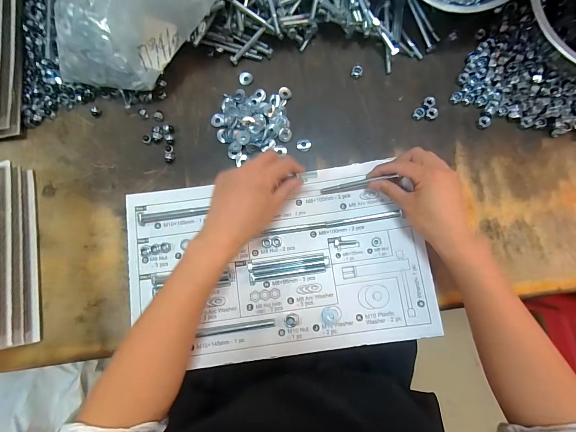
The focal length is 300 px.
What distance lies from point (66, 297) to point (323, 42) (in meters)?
0.528

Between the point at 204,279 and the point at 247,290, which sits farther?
the point at 247,290

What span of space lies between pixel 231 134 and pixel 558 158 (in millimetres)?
466

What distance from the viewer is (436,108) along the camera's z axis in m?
0.441

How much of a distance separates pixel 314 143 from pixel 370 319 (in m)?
0.254

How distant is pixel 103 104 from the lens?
1.516 ft

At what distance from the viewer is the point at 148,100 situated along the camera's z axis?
45.7 cm

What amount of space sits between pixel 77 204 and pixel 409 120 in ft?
1.634

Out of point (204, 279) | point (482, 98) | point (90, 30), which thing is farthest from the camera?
point (482, 98)

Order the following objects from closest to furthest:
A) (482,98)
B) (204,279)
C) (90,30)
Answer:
(204,279), (90,30), (482,98)

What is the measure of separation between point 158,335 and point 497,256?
429 millimetres

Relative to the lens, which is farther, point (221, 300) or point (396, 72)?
point (396, 72)

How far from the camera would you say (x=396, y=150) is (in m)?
0.442

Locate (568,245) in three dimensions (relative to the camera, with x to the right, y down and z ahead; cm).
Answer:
(37.7, 3.9, 40.8)

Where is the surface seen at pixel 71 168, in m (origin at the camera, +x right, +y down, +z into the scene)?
(-0.320, -0.070, 0.448)

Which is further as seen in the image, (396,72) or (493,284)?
(396,72)

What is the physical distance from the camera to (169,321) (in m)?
0.301

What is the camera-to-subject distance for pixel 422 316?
38.8 cm

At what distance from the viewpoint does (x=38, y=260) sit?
1.386 feet

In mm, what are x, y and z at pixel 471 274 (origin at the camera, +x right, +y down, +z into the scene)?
(206, 66, 342)

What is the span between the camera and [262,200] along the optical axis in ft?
1.082

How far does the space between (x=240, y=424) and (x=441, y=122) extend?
0.457 m

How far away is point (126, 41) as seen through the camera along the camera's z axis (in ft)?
1.274
